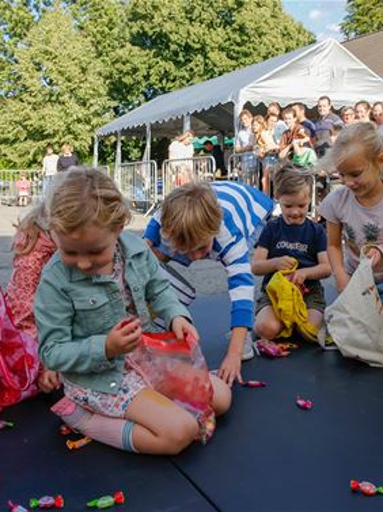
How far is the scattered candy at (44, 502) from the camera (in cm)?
139.9
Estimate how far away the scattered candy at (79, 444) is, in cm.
173.2
